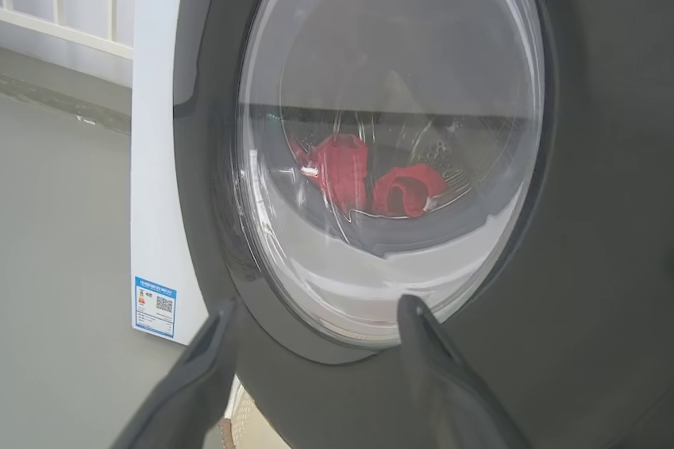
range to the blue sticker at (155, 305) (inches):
23
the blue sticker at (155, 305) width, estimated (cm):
7
